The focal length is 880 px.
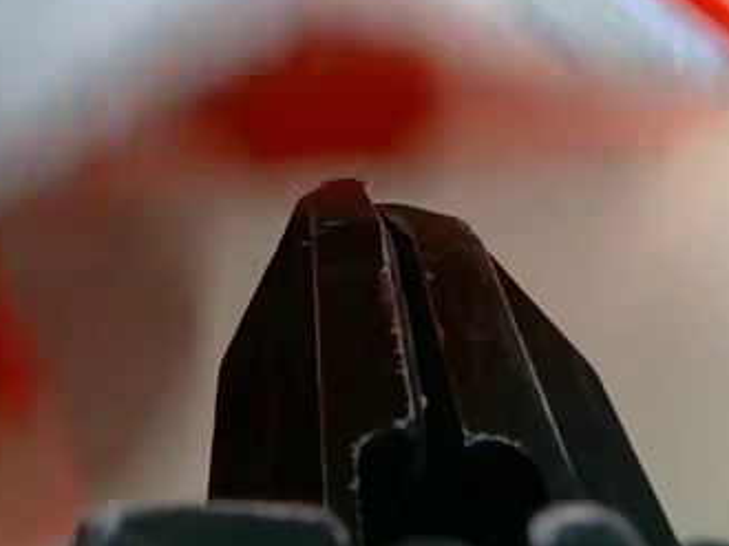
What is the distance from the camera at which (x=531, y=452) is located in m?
0.063

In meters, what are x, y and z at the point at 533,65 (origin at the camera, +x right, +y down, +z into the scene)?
(0.024, -0.029, 0.122)

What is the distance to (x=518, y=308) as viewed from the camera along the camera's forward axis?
77mm

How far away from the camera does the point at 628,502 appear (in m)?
0.064

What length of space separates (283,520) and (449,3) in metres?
0.083

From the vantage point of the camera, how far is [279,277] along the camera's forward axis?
7.6 cm

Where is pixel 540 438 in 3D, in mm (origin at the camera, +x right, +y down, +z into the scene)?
(12, 12, 64)

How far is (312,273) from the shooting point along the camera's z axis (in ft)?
0.243

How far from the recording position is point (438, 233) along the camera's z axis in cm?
7.9

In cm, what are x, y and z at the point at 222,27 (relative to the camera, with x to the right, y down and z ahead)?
(-1.9, -3.4, 11.7)

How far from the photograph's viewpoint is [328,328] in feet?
0.224

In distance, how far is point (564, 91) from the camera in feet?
0.421

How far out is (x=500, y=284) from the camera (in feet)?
0.261
